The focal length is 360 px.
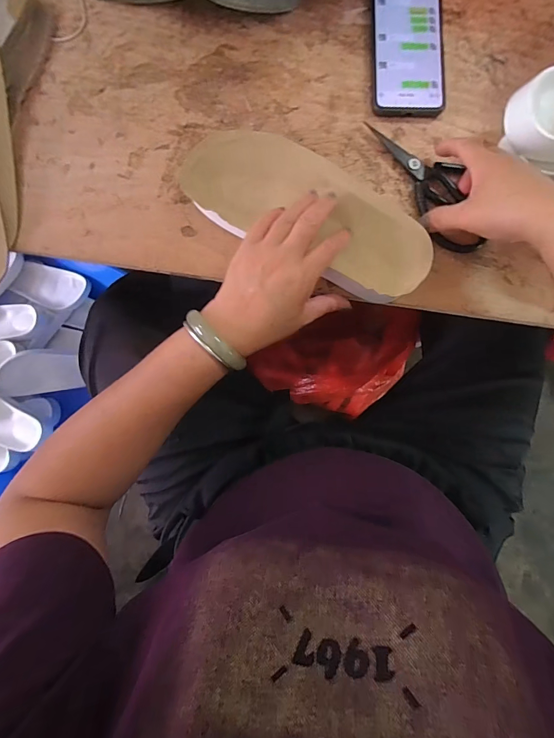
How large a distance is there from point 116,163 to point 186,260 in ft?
0.42

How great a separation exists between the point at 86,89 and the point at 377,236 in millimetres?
351

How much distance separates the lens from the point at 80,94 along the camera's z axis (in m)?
0.36

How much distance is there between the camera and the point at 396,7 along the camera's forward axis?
1.169 ft

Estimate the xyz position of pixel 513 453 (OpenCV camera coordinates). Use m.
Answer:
(0.317, 0.106, 0.494)

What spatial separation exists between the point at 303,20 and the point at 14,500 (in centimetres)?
55.6

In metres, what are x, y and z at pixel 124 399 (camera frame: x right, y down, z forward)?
(-0.130, 0.022, 0.313)

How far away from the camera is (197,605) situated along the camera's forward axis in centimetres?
21.5

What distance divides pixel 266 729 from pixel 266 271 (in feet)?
0.90

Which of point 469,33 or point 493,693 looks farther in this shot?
point 469,33

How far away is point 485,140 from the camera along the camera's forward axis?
0.37 m

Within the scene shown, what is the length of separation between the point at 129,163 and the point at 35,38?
17.3 cm

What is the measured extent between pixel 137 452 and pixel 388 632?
226mm

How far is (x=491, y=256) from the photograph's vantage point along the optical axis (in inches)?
14.34

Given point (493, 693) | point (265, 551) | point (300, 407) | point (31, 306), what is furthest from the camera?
point (300, 407)

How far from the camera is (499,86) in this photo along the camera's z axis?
368 mm

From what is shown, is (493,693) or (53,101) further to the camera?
(53,101)

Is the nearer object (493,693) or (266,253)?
(493,693)

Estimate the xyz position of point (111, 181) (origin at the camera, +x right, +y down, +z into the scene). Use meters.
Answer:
(-0.174, -0.201, 0.361)

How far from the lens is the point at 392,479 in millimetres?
365

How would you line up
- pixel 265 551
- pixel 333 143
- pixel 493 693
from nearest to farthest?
pixel 493 693
pixel 265 551
pixel 333 143

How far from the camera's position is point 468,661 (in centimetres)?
19.1

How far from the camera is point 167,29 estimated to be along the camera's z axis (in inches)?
14.30
